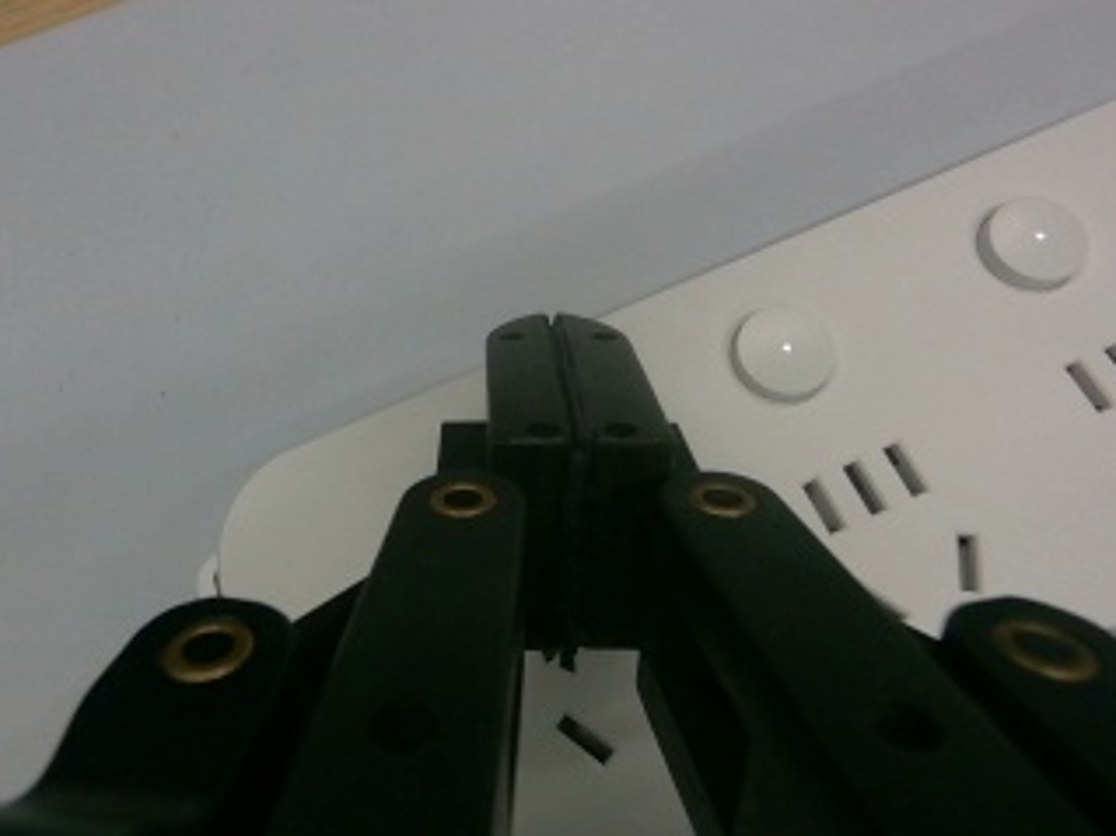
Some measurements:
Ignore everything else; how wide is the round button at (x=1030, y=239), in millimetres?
16 millimetres.
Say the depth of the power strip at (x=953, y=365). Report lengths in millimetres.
110 millimetres.
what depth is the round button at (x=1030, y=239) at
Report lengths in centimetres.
11.3 centimetres.
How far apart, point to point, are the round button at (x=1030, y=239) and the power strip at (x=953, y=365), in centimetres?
2.4 centimetres.
